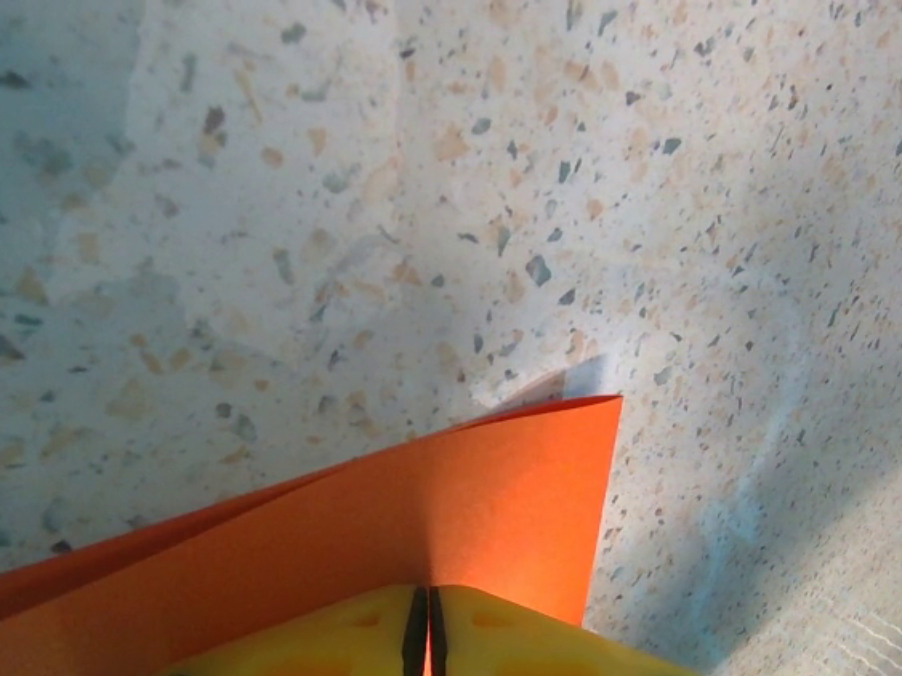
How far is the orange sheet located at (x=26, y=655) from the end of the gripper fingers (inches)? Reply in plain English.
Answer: About 2.0 in from the orange sheet.
